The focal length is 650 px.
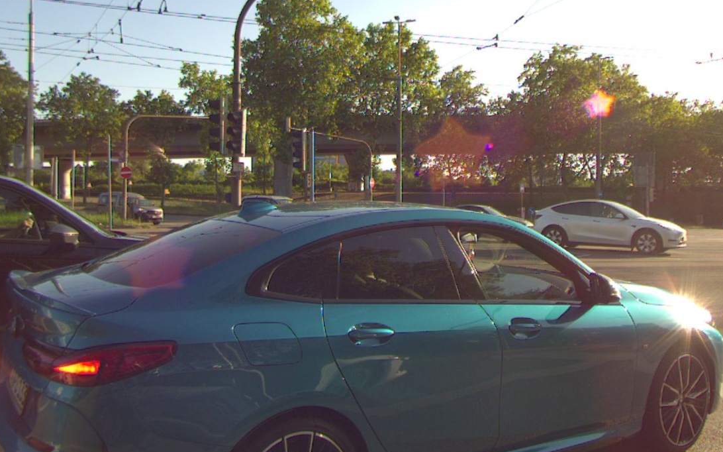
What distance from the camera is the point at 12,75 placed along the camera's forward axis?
68015 mm

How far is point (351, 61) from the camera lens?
1911 inches

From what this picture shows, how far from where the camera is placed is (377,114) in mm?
55681

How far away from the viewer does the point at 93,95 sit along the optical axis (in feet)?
241

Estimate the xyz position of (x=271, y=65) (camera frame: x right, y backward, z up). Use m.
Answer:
(-6.50, -46.05, 11.00)

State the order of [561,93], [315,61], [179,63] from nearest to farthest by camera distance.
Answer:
[315,61]
[179,63]
[561,93]

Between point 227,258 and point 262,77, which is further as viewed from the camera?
point 262,77

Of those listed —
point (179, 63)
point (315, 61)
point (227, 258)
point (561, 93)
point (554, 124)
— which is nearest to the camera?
point (227, 258)

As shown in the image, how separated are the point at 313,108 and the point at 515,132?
26742 mm

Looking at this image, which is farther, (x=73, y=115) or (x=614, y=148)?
(x=73, y=115)

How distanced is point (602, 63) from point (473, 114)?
1634 centimetres

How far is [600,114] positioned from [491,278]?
67455 mm

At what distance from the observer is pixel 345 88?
55874mm

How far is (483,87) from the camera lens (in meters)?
77.3

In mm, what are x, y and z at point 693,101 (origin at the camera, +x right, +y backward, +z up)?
(37356, -74259, 13442)

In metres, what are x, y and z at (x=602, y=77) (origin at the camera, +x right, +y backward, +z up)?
(25.20, -68.69, 14.97)

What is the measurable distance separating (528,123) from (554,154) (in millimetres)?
5659

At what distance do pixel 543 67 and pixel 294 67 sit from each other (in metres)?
35.1

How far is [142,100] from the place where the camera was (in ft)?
188

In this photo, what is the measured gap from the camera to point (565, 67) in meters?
66.1

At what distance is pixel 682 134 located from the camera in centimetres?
6711

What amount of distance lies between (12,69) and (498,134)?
54.5 m

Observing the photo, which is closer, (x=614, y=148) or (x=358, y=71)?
(x=358, y=71)
